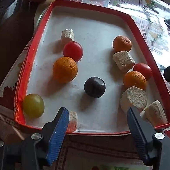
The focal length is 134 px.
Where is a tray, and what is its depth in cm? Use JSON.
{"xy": [33, 54], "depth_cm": 17.4}
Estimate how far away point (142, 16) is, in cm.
42.5
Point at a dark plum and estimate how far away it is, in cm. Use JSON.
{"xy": [94, 87], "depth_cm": 16.7}
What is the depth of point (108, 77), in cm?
20.9
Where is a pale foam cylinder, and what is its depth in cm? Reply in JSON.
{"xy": [67, 36], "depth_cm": 21.1}
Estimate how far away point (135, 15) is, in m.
0.41
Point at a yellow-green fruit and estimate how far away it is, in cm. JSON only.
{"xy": [33, 106], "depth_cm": 12.9}
